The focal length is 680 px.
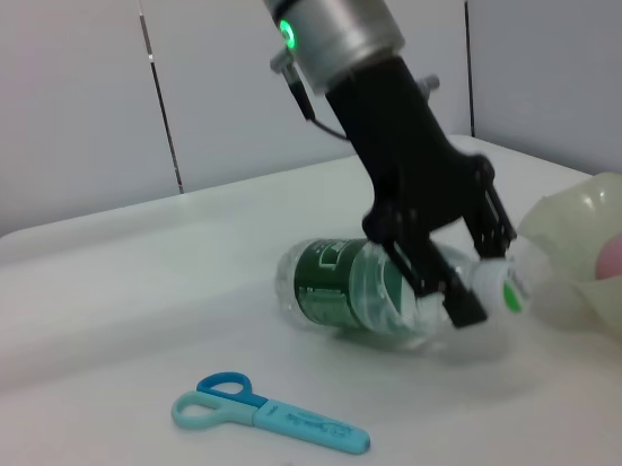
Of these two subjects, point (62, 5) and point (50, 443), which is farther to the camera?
point (62, 5)

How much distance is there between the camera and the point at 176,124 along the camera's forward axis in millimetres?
828

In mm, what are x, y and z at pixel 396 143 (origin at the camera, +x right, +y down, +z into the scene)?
(43, -45, 343)

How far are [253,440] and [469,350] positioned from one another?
0.14 metres

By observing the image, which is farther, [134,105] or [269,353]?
[134,105]

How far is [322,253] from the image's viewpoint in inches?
17.90

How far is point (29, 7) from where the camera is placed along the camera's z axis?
74.3 centimetres

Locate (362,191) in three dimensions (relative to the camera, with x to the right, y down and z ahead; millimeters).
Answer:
(57, -46, 749)

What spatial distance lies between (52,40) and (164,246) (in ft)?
0.92

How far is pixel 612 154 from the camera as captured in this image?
26.91 inches

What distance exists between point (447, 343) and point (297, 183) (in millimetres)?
410

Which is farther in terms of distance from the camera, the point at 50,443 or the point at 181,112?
the point at 181,112

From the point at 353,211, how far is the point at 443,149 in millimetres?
347

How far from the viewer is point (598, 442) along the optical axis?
33.3 cm

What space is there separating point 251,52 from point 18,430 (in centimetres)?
53.9

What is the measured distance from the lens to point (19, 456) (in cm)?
38.7

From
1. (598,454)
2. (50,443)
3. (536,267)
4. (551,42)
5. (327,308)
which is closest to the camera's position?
(598,454)

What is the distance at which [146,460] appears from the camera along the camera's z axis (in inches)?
14.46

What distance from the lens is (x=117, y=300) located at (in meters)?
0.57

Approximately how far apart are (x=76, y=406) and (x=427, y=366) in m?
0.22

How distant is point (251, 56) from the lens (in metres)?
0.82

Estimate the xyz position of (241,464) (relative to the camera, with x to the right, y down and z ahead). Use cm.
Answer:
(-3.6, 11.9, 35.4)

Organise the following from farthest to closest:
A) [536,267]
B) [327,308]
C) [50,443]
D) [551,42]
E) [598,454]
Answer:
1. [551,42]
2. [536,267]
3. [327,308]
4. [50,443]
5. [598,454]
